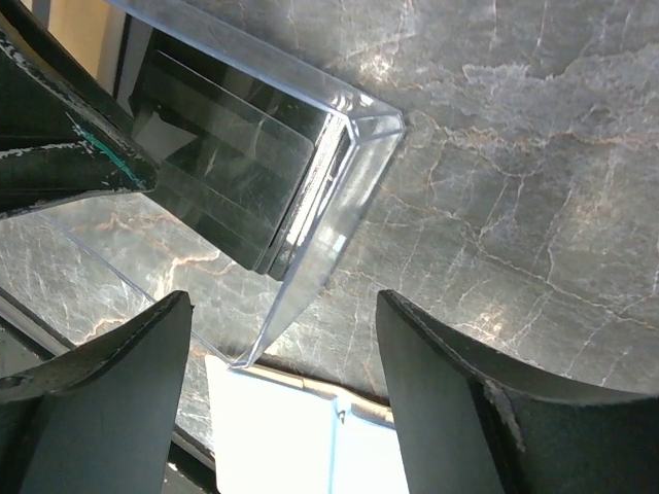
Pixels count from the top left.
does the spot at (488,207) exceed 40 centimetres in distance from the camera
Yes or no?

No

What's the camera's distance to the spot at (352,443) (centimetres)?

Close to 21.6 centimetres.

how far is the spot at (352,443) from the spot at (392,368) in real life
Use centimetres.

Roughly 10.6 centimetres in a straight line.

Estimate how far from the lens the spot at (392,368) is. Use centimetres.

Around 12.8 centimetres.

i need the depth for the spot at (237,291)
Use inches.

8.8 inches, roughly.

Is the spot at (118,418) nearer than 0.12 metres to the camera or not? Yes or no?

Yes

